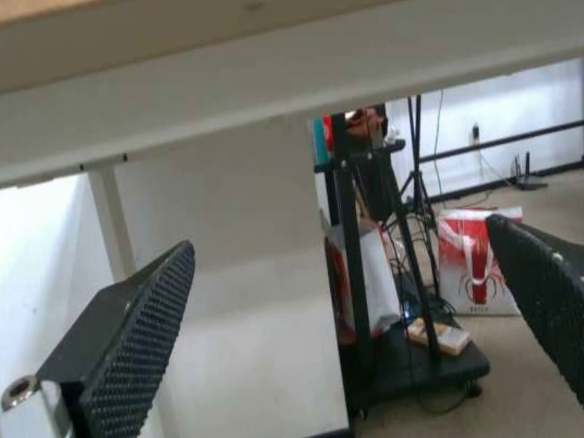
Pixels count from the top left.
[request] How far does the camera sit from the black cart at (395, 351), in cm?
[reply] The camera is 111.2 cm from the black cart at (395, 351).
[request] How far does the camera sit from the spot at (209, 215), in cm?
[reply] The camera is 84.4 cm from the spot at (209, 215).
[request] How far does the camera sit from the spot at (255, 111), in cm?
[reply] The camera is 25.0 cm from the spot at (255, 111).
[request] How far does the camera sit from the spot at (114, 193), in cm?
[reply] The camera is 76.3 cm from the spot at (114, 193).
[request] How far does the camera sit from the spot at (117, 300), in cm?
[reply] The camera is 8.9 cm from the spot at (117, 300).
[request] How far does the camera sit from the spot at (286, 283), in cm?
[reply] The camera is 87.1 cm from the spot at (286, 283).
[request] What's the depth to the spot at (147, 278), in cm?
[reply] It's about 9.5 cm away.
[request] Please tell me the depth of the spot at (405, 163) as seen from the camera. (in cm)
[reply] It's roughly 278.8 cm from the lens.
